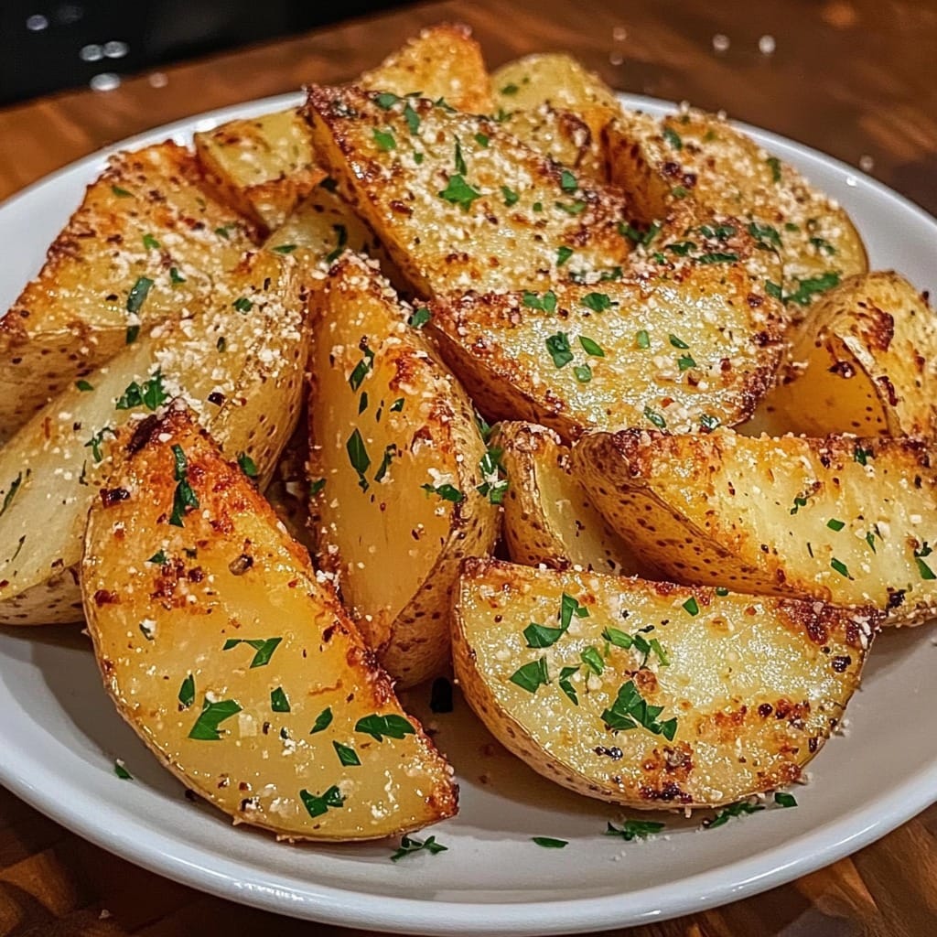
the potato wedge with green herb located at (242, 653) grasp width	3.9 cm
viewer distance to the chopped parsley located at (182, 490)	29.2 cm
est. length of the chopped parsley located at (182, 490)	1.3 cm
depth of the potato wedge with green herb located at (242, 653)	28.4 cm
